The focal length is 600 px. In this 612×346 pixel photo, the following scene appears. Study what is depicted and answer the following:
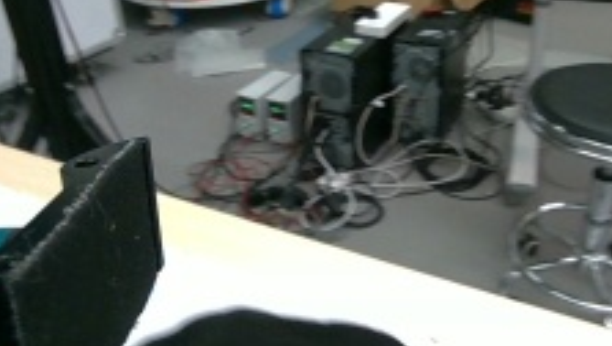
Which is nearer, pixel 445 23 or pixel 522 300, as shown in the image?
pixel 522 300

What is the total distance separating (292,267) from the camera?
467mm

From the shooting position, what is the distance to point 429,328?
0.401 m

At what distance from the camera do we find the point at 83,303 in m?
0.076

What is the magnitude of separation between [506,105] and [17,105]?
165.5 cm

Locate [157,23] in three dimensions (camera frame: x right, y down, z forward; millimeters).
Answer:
(-717, -729, 2899)

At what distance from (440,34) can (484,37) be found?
0.875 metres

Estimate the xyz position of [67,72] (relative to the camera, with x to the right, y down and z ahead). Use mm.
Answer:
(-576, -244, 1459)

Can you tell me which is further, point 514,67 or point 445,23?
point 514,67

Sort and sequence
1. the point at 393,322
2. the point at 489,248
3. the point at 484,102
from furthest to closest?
the point at 484,102 > the point at 489,248 > the point at 393,322

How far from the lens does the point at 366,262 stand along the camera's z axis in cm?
47.4

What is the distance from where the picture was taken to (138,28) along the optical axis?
288.7cm

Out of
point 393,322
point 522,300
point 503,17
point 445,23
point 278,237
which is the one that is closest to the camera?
point 393,322

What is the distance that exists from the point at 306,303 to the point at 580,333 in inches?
7.45

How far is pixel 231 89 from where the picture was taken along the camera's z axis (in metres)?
2.255

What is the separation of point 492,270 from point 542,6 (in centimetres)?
73.7

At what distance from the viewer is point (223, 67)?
241.8 centimetres

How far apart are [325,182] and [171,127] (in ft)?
2.195

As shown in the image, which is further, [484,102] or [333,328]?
[484,102]

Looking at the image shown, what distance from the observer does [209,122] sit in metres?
2.041

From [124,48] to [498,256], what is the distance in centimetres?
197.2

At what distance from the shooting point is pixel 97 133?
1552 millimetres

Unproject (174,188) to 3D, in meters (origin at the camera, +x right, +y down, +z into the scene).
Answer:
(-0.371, 0.041, 1.720)
